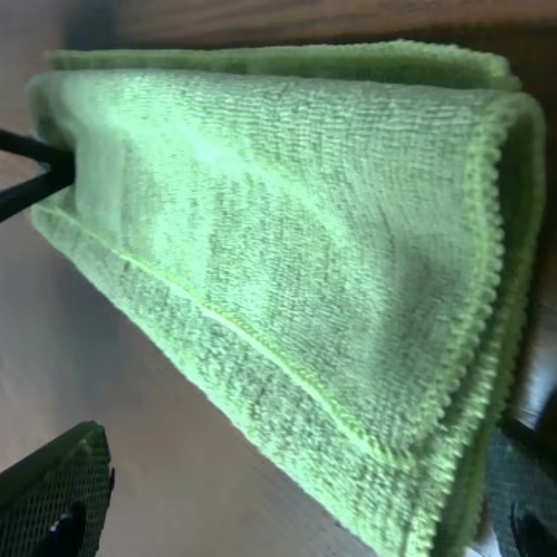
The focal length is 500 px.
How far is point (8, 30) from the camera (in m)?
0.40
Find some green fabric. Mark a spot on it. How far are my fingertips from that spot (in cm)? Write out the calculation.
Where the fingertips would meet: pixel (289, 460), depth ~ 9.5 cm
Green fabric: pixel (297, 214), depth ~ 13.2 cm
Forward = object depth - fingertip depth = 13.2 - 9.5 = 3.7 cm
Right of the fingertips ~ 0.2 cm
Down from the fingertips ~ -5.1 cm
Distance = sqrt(forward**2 + right**2 + down**2) = sqrt(3.7**2 + 0.2**2 + (-5.1)**2) = 6.3 cm
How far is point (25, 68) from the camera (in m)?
0.37
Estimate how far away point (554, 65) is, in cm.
8.8
